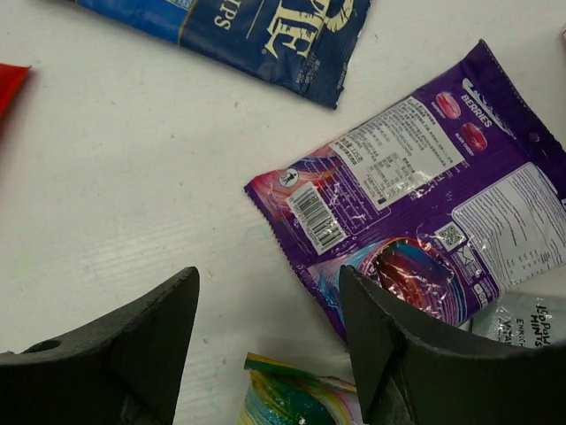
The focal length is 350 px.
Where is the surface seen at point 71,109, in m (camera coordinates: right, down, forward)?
(-0.136, -0.066, 0.213)

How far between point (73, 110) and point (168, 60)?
0.218 feet

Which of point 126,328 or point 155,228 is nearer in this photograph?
point 126,328

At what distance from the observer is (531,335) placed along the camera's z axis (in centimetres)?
19.1

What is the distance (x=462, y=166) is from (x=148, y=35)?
209 millimetres

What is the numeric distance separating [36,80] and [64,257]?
114 millimetres

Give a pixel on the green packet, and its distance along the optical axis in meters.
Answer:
(296,398), 0.171 meters

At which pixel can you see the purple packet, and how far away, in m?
(424, 204), 0.181 m

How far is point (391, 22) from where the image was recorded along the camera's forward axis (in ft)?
0.74

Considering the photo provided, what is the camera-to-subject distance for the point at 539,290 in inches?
7.88

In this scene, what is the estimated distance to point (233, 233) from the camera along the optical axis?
0.20m

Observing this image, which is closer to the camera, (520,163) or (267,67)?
(520,163)

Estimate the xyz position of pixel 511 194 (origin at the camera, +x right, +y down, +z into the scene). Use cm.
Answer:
(12.0, -1.1, 18.4)

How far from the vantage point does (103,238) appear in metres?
0.20

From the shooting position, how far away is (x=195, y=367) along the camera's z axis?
0.19 m

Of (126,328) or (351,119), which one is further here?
(351,119)

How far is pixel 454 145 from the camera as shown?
19.0 centimetres

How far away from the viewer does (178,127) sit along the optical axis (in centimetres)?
21.3
